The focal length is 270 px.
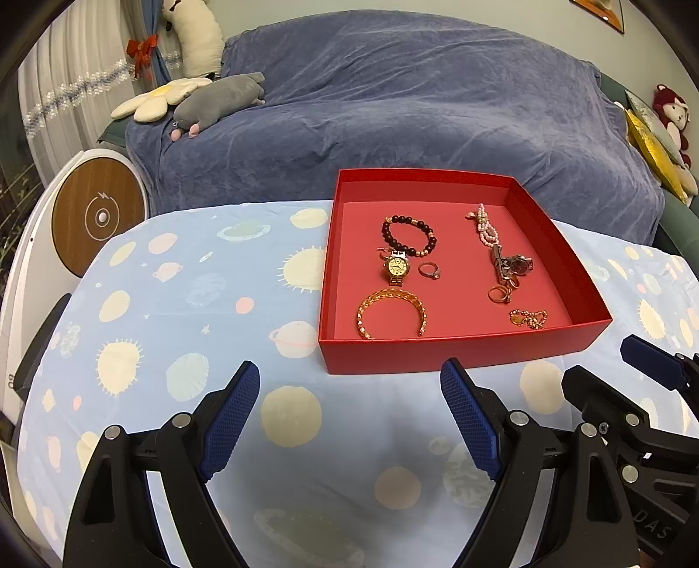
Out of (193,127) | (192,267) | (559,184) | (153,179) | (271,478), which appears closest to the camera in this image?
(271,478)

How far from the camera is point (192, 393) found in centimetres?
18.5

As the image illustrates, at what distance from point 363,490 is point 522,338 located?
145 millimetres

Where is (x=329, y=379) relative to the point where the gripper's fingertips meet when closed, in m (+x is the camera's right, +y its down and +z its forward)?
(-0.016, 0.028, 0.062)

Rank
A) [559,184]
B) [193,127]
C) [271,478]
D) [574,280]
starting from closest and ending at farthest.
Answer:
[271,478] < [574,280] < [559,184] < [193,127]

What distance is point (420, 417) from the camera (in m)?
0.169

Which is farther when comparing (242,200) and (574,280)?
(242,200)

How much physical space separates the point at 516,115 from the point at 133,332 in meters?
1.235

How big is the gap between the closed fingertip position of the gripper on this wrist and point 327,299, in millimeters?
74

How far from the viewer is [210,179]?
799mm

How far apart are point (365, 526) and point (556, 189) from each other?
0.936 metres

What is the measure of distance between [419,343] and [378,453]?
0.257ft

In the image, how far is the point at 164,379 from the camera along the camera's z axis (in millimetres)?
192

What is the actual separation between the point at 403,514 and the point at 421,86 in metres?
1.192

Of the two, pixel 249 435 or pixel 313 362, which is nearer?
pixel 249 435

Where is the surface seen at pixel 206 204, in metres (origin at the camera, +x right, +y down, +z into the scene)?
(-0.531, -0.329, 0.856)

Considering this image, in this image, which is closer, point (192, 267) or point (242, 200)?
point (192, 267)

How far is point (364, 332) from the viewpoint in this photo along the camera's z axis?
21.2 cm

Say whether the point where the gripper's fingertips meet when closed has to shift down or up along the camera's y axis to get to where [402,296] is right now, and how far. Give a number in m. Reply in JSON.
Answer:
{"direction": "up", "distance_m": 0.032}

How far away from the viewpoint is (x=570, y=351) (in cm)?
17.9

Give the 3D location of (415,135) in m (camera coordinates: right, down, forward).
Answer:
(0.179, -0.443, 0.649)

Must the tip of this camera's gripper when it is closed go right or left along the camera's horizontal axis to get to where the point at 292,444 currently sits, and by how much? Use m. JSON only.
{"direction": "left", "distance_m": 0.040}

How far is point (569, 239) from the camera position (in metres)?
0.281

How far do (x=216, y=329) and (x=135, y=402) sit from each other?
113mm

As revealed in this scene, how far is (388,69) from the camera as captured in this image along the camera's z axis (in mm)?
800

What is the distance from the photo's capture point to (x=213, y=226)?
33.9 cm

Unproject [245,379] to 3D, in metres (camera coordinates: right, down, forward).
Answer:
(-0.042, 0.034, 0.097)
